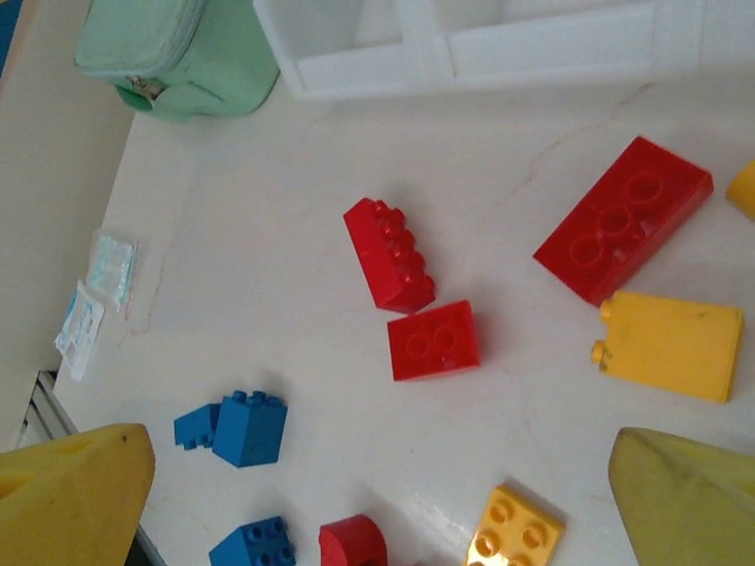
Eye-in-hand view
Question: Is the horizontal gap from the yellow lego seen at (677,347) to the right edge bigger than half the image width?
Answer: no

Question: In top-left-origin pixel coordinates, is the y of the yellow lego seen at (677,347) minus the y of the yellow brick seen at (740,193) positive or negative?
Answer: positive

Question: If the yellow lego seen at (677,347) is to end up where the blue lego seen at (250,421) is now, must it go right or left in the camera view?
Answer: left

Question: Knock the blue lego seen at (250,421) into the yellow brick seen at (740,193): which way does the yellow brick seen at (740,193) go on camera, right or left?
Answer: right

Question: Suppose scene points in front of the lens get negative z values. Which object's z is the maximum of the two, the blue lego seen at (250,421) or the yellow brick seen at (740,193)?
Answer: the yellow brick

